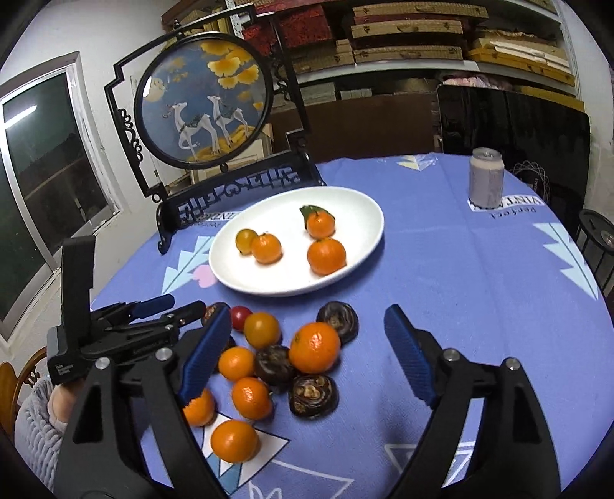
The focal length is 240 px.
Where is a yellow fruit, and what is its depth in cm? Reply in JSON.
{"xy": [262, 329], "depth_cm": 20.7}
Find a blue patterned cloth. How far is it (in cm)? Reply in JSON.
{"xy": [480, 292], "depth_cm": 20.0}
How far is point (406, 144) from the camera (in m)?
0.98
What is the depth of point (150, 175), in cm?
119.7
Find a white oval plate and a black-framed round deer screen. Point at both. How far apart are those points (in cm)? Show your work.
White oval plate: pixel (368, 215), depth ~ 33.4 cm
Black-framed round deer screen: pixel (205, 96), depth ~ 38.0 cm
Offset in the image plane ~ 39.3 cm
Depth offset = 38.0 - 33.4 = 4.6 cm
Total distance = sqrt(offset in the image plane**2 + depth offset**2) = sqrt(39.3**2 + 4.6**2) = 39.6 cm
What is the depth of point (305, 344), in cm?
17.1
